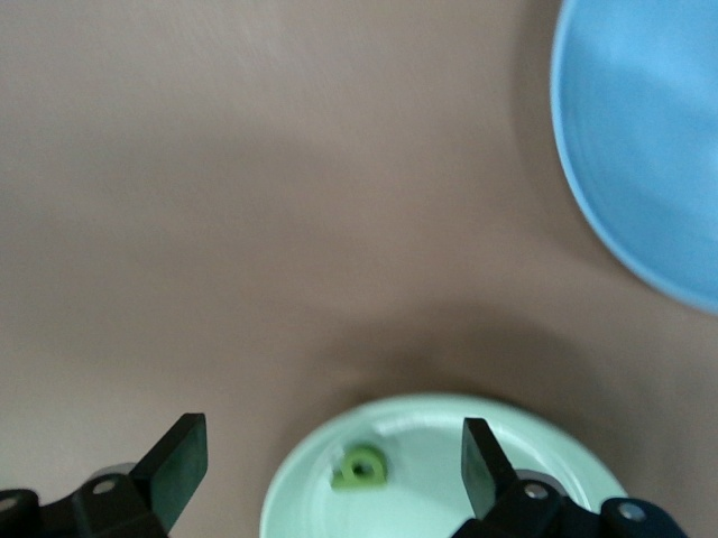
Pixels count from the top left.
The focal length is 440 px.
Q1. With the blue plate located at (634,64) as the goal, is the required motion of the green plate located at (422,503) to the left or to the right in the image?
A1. right

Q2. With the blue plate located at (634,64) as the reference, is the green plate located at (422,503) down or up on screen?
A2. down

